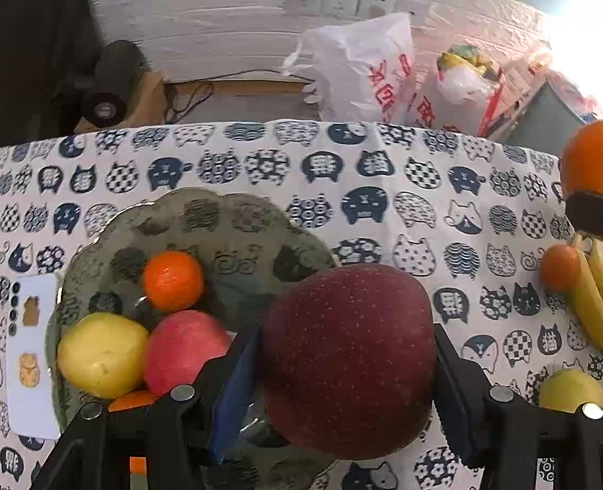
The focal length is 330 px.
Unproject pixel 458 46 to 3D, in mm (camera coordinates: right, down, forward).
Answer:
(360, -476, 617)

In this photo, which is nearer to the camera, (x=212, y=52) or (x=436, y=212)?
(x=436, y=212)

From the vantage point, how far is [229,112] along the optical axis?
819 mm

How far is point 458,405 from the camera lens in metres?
0.067

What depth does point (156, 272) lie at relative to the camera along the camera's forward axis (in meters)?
0.226

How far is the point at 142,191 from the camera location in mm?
296

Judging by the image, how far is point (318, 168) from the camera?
0.298 metres

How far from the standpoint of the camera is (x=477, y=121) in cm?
61.5

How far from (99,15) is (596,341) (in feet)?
3.764

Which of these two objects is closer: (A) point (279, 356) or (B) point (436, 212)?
(A) point (279, 356)

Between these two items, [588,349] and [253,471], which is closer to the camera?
[253,471]

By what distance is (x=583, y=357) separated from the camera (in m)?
0.245

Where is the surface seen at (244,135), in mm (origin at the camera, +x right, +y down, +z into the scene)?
(-57, -104, 303)

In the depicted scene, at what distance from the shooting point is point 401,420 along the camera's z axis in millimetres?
81

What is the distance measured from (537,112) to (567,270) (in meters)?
0.672

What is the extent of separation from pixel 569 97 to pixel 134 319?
37.11 inches

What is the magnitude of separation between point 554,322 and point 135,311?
0.404 meters

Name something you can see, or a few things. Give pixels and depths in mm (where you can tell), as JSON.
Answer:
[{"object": "yellow pear-like fruit", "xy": [102, 354], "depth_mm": 187}, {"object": "small orange tangerine", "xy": [172, 280], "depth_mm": 227}, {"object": "green scalloped glass plate", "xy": [245, 229]}, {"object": "pinkish-red apple", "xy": [185, 351], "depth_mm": 181}, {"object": "large dark red apple", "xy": [349, 359], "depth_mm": 80}, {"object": "yellow-green round fruit", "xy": [570, 390], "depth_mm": 183}]
